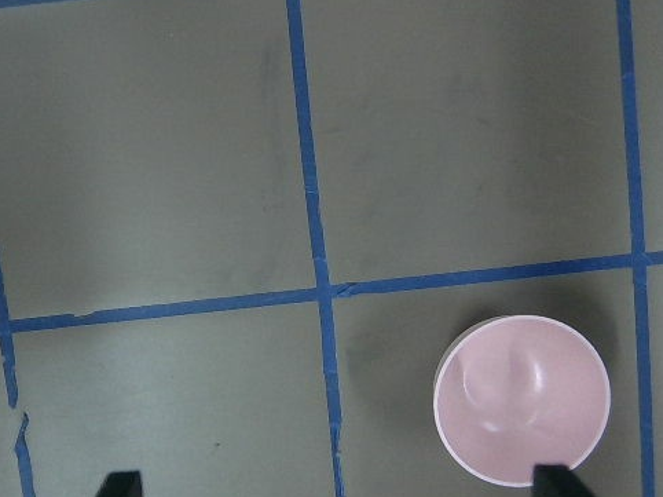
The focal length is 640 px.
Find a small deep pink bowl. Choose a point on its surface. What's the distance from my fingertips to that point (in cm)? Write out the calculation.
Where the fingertips would meet: at (333, 483), depth ≈ 16.0 cm
Small deep pink bowl: at (523, 384), depth ≈ 47.8 cm
Forward = object depth - fingertip depth = 47.8 - 16.0 = 31.8 cm
Right of the fingertips ≈ 16.6 cm
Down from the fingertips ≈ 4.1 cm
Distance = sqrt(forward^2 + right^2 + down^2) = sqrt(31.8^2 + 16.6^2 + 4.1^2) = 36.1 cm
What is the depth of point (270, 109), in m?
0.463
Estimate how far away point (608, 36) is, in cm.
45.5
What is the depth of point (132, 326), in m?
0.482
